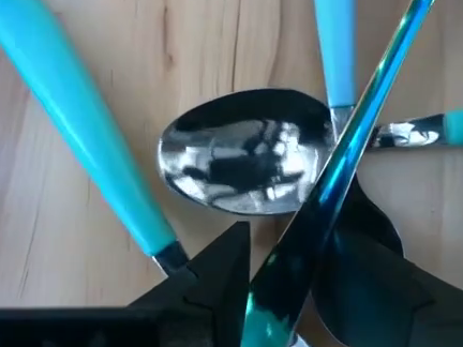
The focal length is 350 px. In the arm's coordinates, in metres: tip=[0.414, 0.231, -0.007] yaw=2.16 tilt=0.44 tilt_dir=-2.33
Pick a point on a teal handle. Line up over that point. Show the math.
Teal handle: at (15, 13)
Where the gripper would land: (290, 236)
Gap right in the picture ≈ -0.073 m
Gap up in the picture ≈ 0.063 m
Picture right, in the arm's axes = (cos(yaw), sin(yaw)) = (cos(2.16), sin(2.16)) = (-0.556, 0.831)
Picture up, in the arm's axes = (-sin(yaw), cos(yaw)) = (-0.831, -0.556)
Move = gap right × picture right + gap up × picture up = -0.073 × (-0.556, 0.831) + 0.063 × (-0.831, -0.556) = (-0.012, -0.096) m
New position = tip + move = (0.414, 0.231) + (-0.012, -0.096) = (0.402, 0.135) m
Distance to move = √((-0.012)² + (-0.096)²) = 0.097 m
Lined up before the move (within 0.02 m)? 0.097 ≥ 0.02, so no
